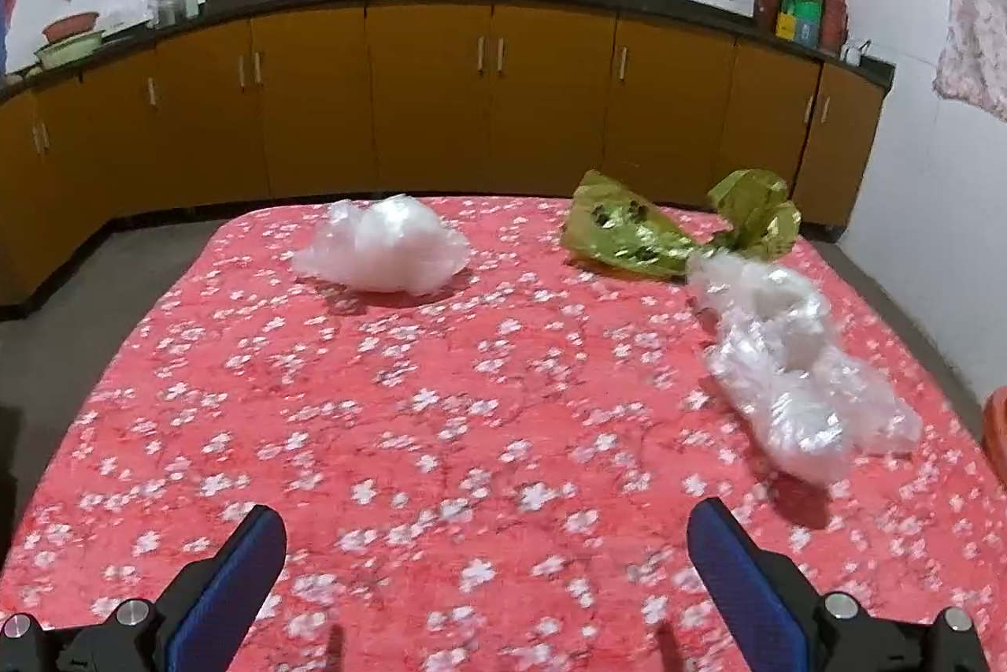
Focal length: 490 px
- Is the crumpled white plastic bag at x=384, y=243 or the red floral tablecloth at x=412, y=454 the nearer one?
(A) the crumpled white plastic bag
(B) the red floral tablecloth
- (B)
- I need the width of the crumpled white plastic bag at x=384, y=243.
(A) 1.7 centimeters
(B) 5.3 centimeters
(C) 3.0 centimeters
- (B)
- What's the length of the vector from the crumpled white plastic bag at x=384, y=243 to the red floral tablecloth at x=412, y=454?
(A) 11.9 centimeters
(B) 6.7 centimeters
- (A)
